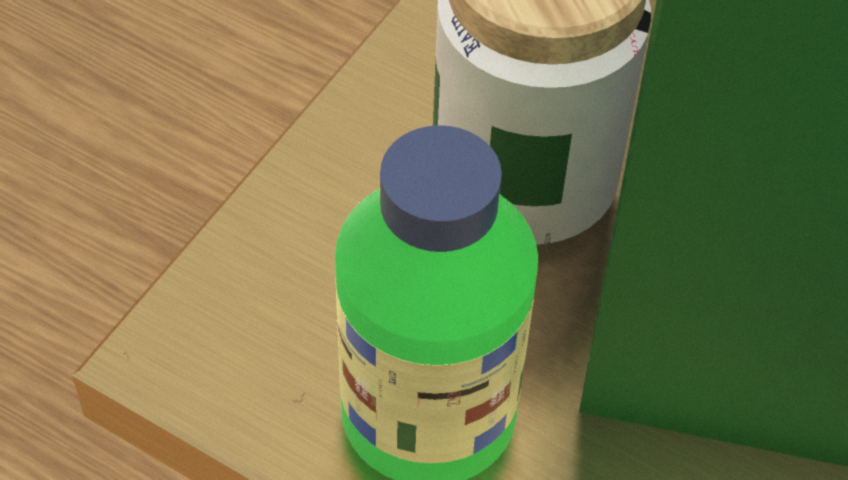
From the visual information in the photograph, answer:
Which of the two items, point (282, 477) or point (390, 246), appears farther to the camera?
point (282, 477)

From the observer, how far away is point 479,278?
1.329 ft

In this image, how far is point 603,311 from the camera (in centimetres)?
44.5

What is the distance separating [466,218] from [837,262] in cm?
9.6

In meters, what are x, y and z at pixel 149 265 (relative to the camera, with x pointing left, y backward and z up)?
(0.278, -1.623, -0.026)

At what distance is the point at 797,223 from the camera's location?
39.5 centimetres

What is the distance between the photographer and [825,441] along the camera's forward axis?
1.554ft

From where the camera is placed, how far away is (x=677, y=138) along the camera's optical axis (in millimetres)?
380

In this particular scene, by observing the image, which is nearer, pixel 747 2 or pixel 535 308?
pixel 747 2

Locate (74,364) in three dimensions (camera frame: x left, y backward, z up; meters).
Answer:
(0.339, -1.554, -0.121)

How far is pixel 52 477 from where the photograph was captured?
148.3cm

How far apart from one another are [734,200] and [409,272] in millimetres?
82

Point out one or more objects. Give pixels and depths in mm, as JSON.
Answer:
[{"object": "bottle", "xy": [433, 310], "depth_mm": 406}]

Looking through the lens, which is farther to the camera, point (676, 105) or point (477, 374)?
point (477, 374)

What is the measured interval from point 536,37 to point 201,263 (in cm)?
14.3

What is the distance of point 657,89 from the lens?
368mm

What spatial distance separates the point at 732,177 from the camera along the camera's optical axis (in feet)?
1.269

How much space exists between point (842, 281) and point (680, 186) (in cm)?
5.3
